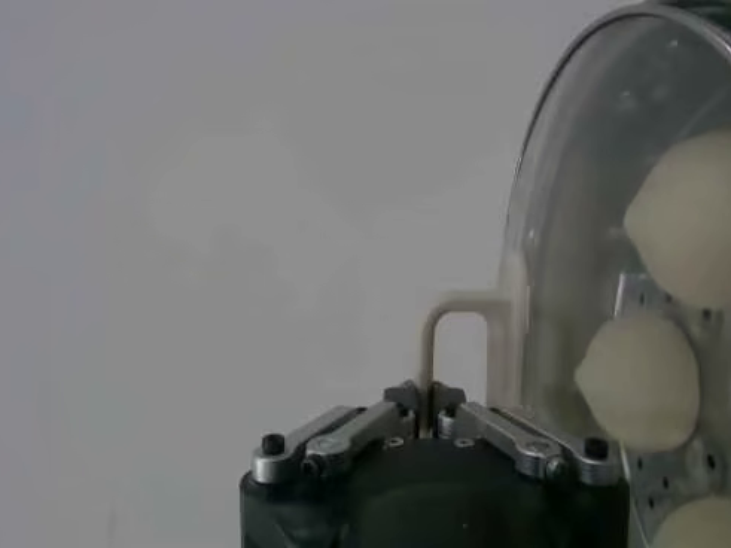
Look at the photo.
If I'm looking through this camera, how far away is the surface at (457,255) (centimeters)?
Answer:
55.5
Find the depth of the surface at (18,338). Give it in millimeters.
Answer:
572
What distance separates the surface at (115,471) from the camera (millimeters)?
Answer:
562
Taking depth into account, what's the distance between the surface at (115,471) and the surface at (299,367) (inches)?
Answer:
9.4
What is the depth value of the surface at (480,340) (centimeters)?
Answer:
55.2
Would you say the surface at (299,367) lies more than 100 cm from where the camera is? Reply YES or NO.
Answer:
NO
